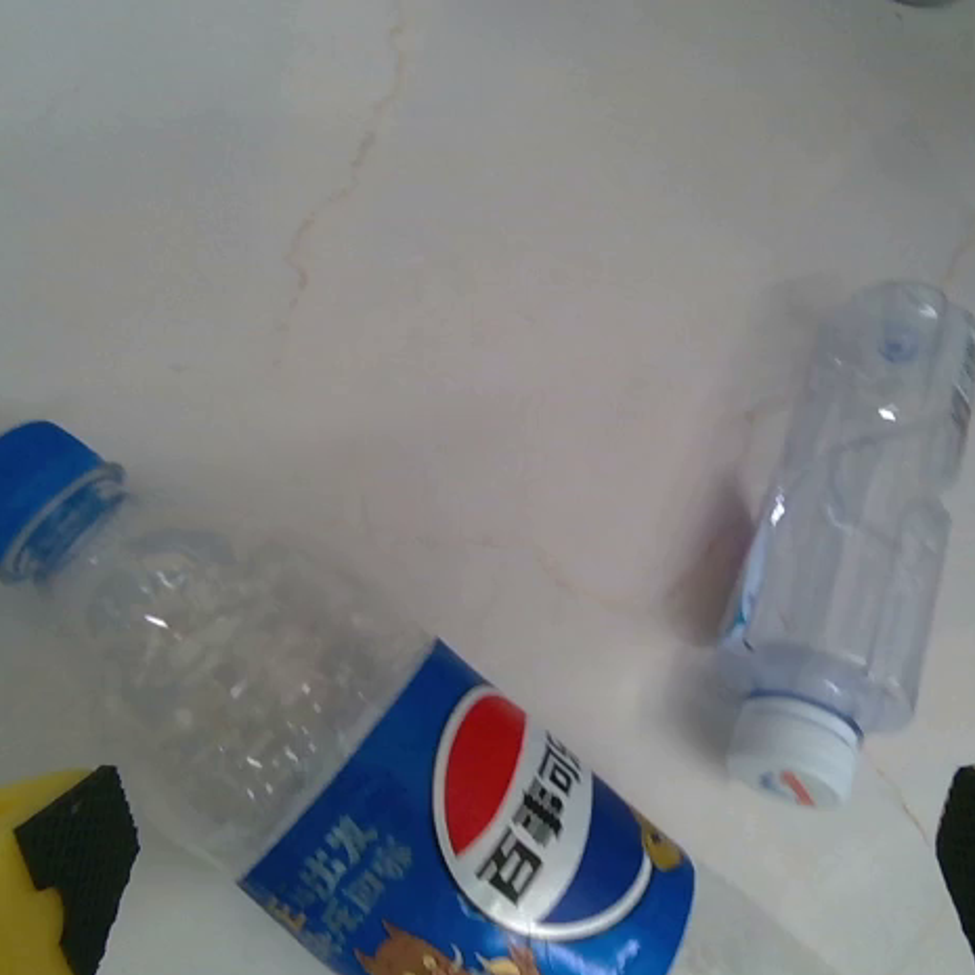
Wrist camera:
Q: Splitting the photo into two halves along a vertical line through the gripper, is the blue cap located at (38, 460) found in the right or left part?
A: left
Q: Would a small leftward step of the gripper, as seen by the wrist camera, shrink its side-to-side gap to the bottle located at (825, 634)?
A: no
Q: In a mirrored copy of the camera image, which side of the bottle located at (825, 634) would the blue cap located at (38, 460) appear on: left or right?
A: right
